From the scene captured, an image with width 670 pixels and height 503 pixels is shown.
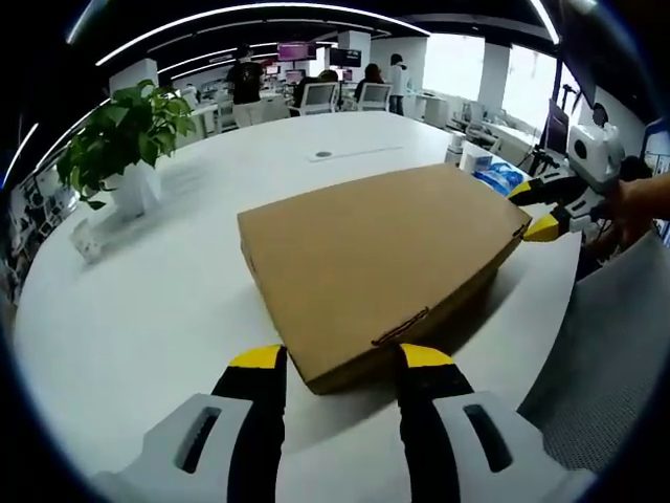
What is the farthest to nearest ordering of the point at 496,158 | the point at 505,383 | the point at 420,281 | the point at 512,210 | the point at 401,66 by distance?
the point at 401,66 > the point at 496,158 > the point at 512,210 > the point at 505,383 > the point at 420,281

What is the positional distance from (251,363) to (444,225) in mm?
165

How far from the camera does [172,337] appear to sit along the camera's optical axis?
0.178 meters

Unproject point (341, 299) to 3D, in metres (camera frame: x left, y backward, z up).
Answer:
(0.001, -0.119, -0.027)

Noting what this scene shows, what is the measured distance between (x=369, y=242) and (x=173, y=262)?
291 mm

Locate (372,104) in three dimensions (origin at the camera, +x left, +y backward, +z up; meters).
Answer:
(-0.410, -2.621, 2.036)

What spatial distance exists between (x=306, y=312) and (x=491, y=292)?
0.243 meters

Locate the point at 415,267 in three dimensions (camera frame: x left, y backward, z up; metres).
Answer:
(-0.046, -0.136, -0.012)

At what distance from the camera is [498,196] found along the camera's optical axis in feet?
0.733

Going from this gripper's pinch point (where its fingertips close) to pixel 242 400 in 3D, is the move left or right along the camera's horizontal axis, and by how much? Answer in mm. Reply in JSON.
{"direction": "left", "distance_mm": 32}

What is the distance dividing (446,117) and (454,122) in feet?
0.920

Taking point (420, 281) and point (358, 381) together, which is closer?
point (420, 281)

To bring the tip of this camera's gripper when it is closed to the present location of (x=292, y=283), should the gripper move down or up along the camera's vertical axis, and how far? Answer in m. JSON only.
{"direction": "up", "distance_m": 0.030}

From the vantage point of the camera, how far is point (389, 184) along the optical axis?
0.682 ft

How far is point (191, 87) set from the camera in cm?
327.9

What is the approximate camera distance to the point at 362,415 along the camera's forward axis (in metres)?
0.146

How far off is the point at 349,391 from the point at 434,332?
4.09 inches

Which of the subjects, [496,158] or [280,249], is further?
[496,158]

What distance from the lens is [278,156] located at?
1.705 feet

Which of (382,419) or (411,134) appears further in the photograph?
(411,134)

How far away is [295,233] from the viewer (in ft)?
0.511

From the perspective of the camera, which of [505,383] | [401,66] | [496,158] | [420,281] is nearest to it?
[420,281]

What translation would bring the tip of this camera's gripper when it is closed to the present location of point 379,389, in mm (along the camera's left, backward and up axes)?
(-34, -39, -71)

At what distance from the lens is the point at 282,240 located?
150mm

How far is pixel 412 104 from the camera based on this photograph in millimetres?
3471

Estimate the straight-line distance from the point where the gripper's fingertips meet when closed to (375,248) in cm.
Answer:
6.0

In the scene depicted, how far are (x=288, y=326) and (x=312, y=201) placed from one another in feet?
0.361
